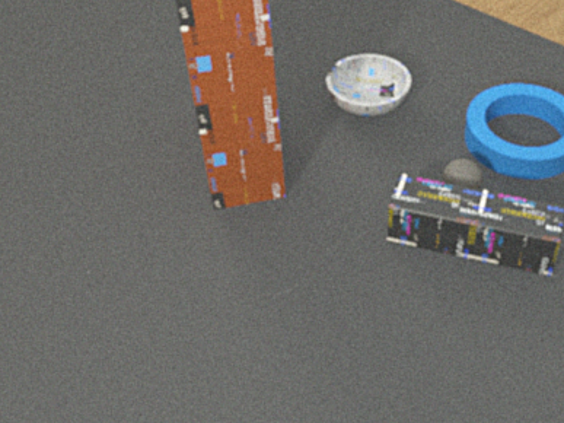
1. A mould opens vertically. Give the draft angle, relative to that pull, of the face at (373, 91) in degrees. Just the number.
90
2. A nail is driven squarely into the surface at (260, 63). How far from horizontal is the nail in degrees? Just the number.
0
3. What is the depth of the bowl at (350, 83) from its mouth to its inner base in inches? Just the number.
0.9
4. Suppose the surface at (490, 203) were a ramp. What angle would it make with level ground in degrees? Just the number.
0
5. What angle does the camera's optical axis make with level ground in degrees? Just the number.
47
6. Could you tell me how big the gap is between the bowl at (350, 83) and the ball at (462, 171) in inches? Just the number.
3.6
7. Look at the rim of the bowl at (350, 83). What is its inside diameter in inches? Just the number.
2.9
